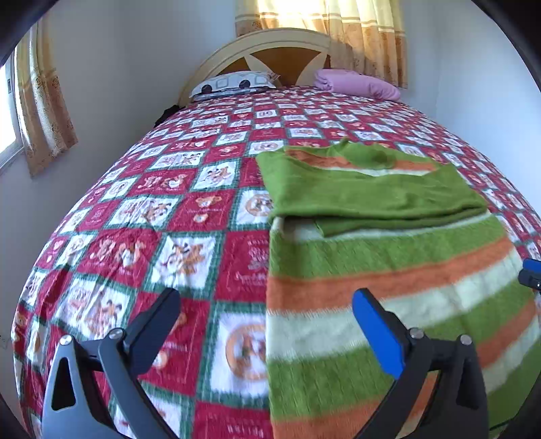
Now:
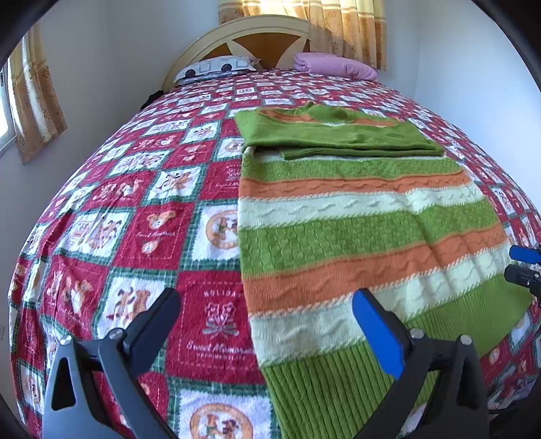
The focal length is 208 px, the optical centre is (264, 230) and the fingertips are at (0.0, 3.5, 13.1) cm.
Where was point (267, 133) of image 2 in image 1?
[300, 194]
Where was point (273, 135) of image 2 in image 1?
[309, 199]
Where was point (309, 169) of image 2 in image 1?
[355, 257]
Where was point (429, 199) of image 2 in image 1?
[479, 290]
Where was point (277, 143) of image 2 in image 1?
[314, 213]
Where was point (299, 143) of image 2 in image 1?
[342, 213]
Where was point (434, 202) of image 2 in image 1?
[483, 296]
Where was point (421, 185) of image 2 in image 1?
[471, 269]
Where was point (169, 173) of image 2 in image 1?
[176, 240]
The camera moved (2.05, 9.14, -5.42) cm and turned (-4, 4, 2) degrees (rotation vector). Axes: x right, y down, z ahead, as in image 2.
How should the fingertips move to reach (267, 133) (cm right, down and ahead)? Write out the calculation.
Same point in image 1: (300, 194)
Lens distortion: too large to triangulate
Depth ~ 30.6 cm
Right of the camera ~ 0.5 cm
Down from the camera ~ -15.5 cm
Offset = (right, down, depth) - fingertips = (0.5, -15.5, 30.6) - (0.0, 3.5, 13.1) = (0.5, -19.0, 17.5) cm
If I closed now, would that point be between the fingertips? no
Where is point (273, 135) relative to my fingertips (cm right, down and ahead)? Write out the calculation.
Same point in image 1: (309, 199)
Lens distortion: too large to triangulate
Depth ~ 30.0 cm
Right of the camera ~ 1.5 cm
Down from the camera ~ -14.8 cm
Offset = (right, down, depth) - fingertips = (1.5, -14.8, 30.0) - (0.0, 3.5, 13.1) = (1.5, -18.3, 16.9) cm
If I closed now, would that point be between the fingertips? no
